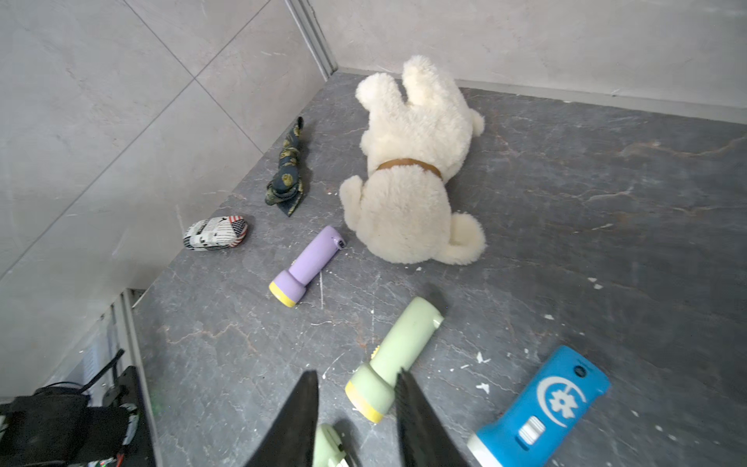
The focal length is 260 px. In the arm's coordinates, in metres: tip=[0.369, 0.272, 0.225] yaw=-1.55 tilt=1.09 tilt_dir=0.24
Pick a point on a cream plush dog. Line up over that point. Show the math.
Cream plush dog: pixel (411, 182)
Spot straight below the gripper: (442, 407)
Offset right in the picture ≈ 0.012 m, ignoring height (the point only appears left of the landing spot because of the viewpoint)
Offset up in the picture ≈ 0.189 m
Picture right, in the arm's axes = (cos(yaw), sin(yaw)) = (cos(-1.55), sin(-1.55)) = (0.021, -1.000)
Picture up, in the arm's axes = (-sin(yaw), cos(yaw)) = (1.000, 0.021)
Move = offset right × picture right + offset up × picture up = 0.012 × (0.021, -1.000) + 0.189 × (1.000, 0.021) = (0.189, -0.008) m
New position = tip + move = (0.369, 0.272) + (0.189, -0.008) = (0.558, 0.264) m
Distance to move = √(0.189² + (-0.008)²) = 0.189 m
Already lined up (within 0.02 m)? 0.189 ≥ 0.02, so no
